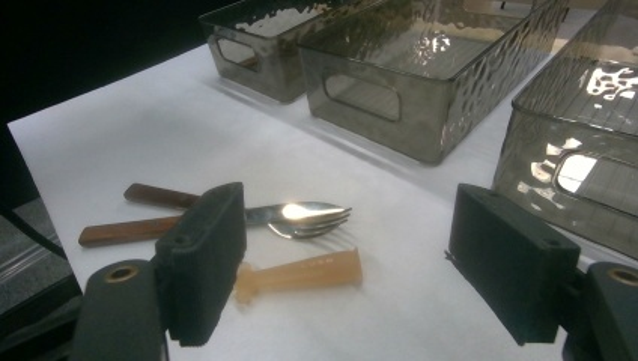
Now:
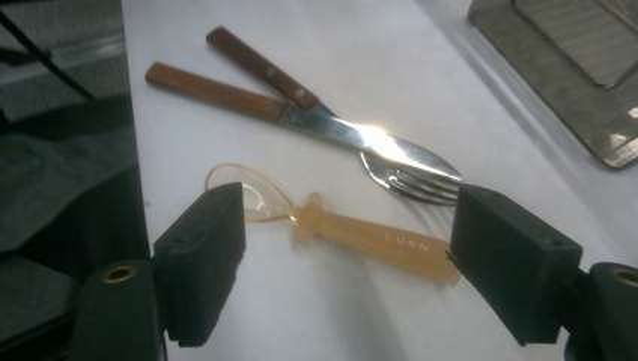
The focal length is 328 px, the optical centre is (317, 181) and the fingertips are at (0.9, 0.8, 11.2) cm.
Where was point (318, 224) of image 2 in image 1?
[253, 281]
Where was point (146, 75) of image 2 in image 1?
[79, 240]
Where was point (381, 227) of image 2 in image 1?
[297, 262]
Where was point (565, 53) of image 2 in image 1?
[370, 111]
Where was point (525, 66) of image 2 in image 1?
[358, 128]
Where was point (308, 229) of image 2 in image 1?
[247, 289]
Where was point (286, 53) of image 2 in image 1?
[191, 181]
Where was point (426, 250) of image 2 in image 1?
[332, 261]
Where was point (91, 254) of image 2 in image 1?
out of view
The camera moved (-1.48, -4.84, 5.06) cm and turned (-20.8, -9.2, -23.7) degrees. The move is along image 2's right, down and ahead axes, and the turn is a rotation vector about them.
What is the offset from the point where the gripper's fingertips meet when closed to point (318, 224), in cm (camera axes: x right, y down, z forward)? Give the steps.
In image 1: (253, 281)
Lens distortion: small
Without the rotation = (253, 281) rotated by (20.8, 9.2, 23.7) degrees = (298, 140)
Shift in y = 140 - 224 = -84 px
Pixels from centre = 140 - 181 = -41 px
Depth = (focal length * move down - pixels from centre * move ahead) / shift = (328 * (-4.84) - (-41) * 5.06) / (-84) = (-1587.52 - (-207.46)) / (-84) = -1380.06 / (-84) = 16.4 cm
Right of the camera = (x - centre x) * depth / focal length = (318 - 317) * 16.4 / 328 = 0.0 cm
Down from the camera = (y - centre y) * depth / focal length = (224 - 181) * 16.4 / 328 = 2.1 cm
Offset = (right, down, depth) - fingertips = (0.0, 2.1, 16.4) - (0.9, 0.8, 11.2) = (-0.9, 1.3, 5.2) cm
Is that point where the fingertips would close? no
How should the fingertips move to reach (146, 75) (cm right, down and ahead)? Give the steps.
In image 1: (79, 240)
Lens distortion: small
Without the rotation = (79, 240) rotated by (20.8, 9.2, 23.7) degrees = (162, 36)
Shift in y = 36 - 75 = -39 px
Pixels from centre = 36 - 181 = -145 px
Depth = (focal length * move down - pixels from centre * move ahead) / shift = (328 * (-4.84) - (-145) * 5.06) / (-39) = (-1587.52 - (-733.7)) / (-39) = -853.82 / (-39) = 21.9 cm
Right of the camera = (x - centre x) * depth / focal length = (146 - 317) * 21.9 / 328 = -11.4 cm
Down from the camera = (y - centre y) * depth / focal length = (75 - 181) * 21.9 / 328 = -7.1 cm
Offset = (right, down, depth) - fingertips = (-11.4, -7.1, 21.9) - (0.9, 0.8, 11.2) = (-12.3, -7.9, 10.7) cm
Is that point where the fingertips would close? no
